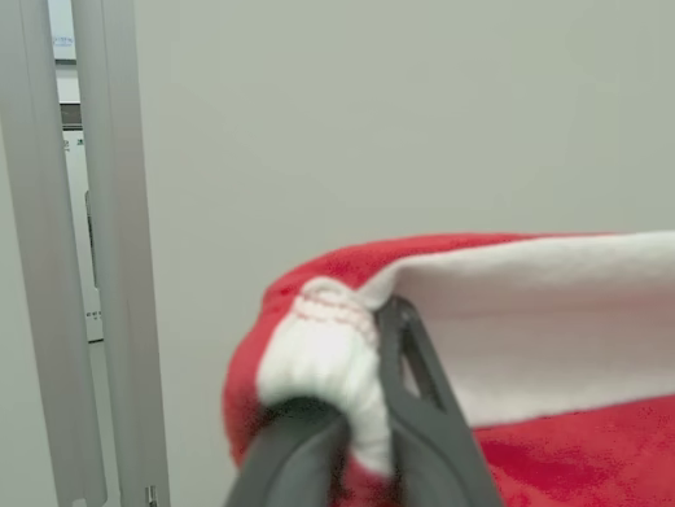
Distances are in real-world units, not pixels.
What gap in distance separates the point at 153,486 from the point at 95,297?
0.166 metres

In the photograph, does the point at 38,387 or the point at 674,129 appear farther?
the point at 674,129

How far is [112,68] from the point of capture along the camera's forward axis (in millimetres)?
421

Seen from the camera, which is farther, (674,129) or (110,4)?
(674,129)

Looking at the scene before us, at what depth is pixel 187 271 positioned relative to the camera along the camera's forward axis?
472 mm

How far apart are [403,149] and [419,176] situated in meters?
0.028

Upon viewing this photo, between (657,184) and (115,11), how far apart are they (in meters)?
0.493

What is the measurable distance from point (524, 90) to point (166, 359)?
0.369 m

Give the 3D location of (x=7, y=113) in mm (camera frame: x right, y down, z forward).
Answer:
(-205, -87, 395)

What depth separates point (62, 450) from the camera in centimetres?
45.8

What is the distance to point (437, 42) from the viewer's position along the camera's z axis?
509 mm

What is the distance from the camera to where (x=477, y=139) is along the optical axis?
54.0 cm

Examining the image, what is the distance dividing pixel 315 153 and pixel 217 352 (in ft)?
0.572

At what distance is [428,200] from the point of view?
0.538m

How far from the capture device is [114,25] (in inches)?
16.39

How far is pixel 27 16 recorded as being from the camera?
390 mm

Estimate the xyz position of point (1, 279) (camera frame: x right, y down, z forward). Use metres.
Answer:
(-0.220, 0.017, 0.414)

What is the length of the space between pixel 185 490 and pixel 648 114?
0.526 m

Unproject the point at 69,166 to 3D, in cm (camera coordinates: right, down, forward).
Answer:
(-17.6, -5.8, 41.9)

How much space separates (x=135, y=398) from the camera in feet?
1.559
